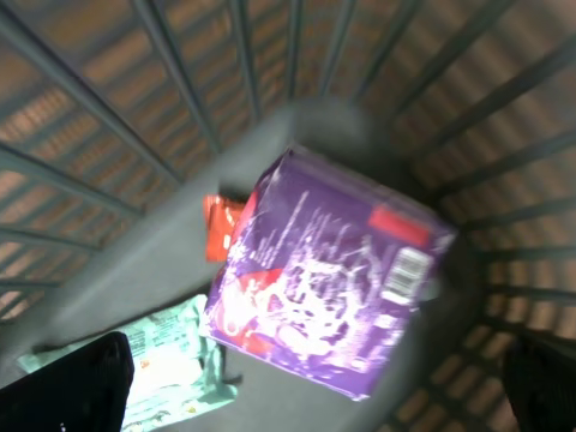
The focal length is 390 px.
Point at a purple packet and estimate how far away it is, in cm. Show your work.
Pixel: (341, 246)
Edges: (234, 233), (410, 314)
Apparent size = √((410 − 234)² + (314 − 233)²) = 194 px
Real size ≈ 11.4 cm
Depth = focal length × real size / apparent size = 390 × 11.4 / 194 = 22.9 cm
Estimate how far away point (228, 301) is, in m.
0.223
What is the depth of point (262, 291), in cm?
22.4
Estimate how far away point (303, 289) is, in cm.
22.5
